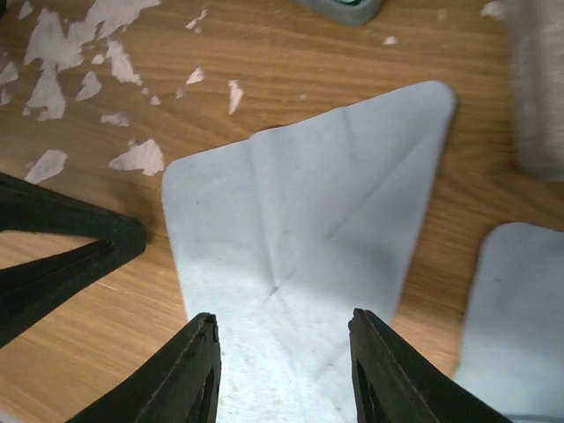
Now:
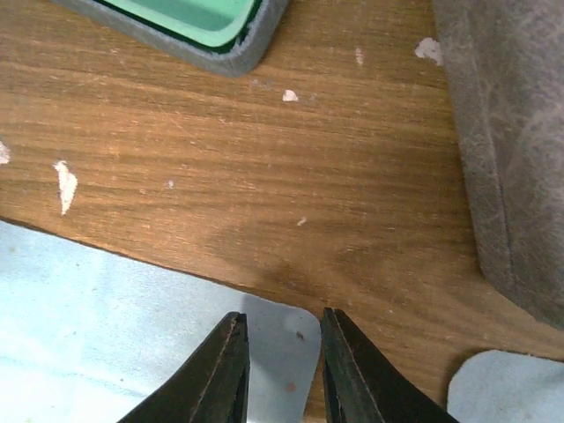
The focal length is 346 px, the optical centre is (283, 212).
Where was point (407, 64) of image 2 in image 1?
[475, 19]
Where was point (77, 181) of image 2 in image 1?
[242, 93]
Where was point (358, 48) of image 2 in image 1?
[440, 9]
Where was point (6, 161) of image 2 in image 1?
[200, 80]
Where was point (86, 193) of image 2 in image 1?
[247, 101]
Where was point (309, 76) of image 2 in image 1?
[404, 27]
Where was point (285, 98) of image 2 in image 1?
[386, 42]
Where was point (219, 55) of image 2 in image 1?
[351, 6]
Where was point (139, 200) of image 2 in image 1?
[281, 106]
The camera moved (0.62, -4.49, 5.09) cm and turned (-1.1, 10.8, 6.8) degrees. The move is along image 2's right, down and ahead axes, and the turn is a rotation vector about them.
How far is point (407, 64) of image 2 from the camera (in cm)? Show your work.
Same point in image 1: (475, 19)
Lens distortion: small
With the camera's turn undone = (475, 19) rotated by (1.1, -10.8, -6.8) degrees = (376, 9)
Disparity in y = 9 - 64 = -55 px
Pixels from centre = 9 - 212 = -203 px
Depth = (focal length × move down - pixels from centre × move ahead) / disparity = (346 × (-4.49) - (-203) × 5.09) / (-55) = (-1553.54 - (-1033.27)) / (-55) = -520.27 / (-55) = 9.5 cm
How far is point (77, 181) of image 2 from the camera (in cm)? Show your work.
Same point in image 1: (242, 93)
Lens distortion: small
With the camera's turn undone = (242, 93) rotated by (1.1, -10.8, -6.8) degrees = (158, 90)
Disparity in y = 90 - 181 = -91 px
Pixels from centre = 90 - 212 = -122 px
Depth = (focal length × move down - pixels from centre × move ahead) / disparity = (346 × (-4.49) - (-122) × 5.09) / (-91) = (-1553.54 - (-620.98)) / (-91) = -932.56 / (-91) = 10.2 cm
